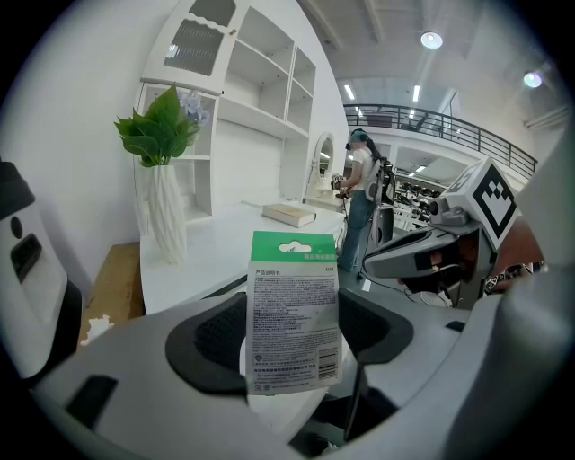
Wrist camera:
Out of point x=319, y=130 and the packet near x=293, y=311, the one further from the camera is point x=319, y=130.
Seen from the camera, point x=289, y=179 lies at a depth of 42.6 inches.
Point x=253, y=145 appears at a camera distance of 32.3 inches.
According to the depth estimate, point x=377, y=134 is 122.1 inches from the camera.
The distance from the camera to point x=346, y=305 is 2.9 inches.
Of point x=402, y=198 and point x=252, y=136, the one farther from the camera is point x=402, y=198.
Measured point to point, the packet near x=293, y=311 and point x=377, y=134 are 193.0 inches apart.
